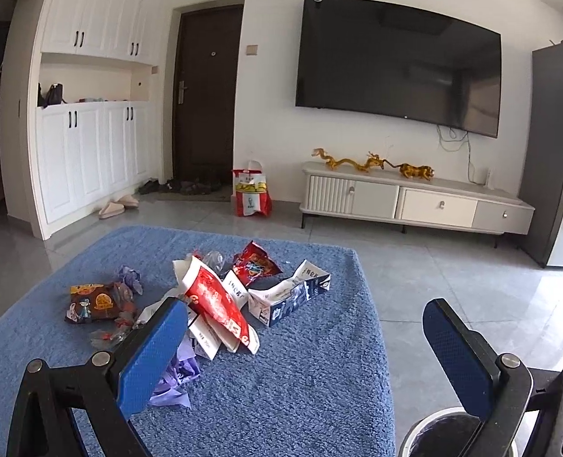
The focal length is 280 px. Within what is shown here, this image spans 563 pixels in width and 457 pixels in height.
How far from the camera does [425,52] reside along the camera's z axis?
1.48 meters

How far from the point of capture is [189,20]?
2.31m

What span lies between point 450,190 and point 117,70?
3.21 meters

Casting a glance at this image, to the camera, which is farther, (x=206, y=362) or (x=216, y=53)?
(x=216, y=53)

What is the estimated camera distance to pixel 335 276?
486mm

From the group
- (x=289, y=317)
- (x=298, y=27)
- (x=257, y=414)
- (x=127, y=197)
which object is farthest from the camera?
(x=127, y=197)

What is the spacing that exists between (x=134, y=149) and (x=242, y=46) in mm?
1478

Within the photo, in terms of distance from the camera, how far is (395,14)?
4.644 feet

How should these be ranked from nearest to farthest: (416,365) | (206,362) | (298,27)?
(206,362), (416,365), (298,27)

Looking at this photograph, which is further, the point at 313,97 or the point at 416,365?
the point at 313,97

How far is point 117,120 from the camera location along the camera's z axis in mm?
2113

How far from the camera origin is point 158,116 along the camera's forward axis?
2.58 m

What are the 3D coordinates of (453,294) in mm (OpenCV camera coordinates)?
(857, 342, 1175)

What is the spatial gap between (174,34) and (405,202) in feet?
9.46

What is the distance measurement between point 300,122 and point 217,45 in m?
1.49

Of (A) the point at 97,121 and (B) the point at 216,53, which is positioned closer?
(A) the point at 97,121

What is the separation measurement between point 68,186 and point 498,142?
3.43m

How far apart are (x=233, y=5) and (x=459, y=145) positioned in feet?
8.30

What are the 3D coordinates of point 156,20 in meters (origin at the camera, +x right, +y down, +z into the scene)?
(-1.394, -2.166, 2.092)

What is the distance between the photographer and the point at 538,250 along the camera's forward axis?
139.1 centimetres

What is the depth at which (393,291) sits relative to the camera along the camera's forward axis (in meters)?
1.23

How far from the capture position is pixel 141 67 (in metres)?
2.32

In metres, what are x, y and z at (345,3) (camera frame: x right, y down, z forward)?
(0.421, -1.609, 1.456)
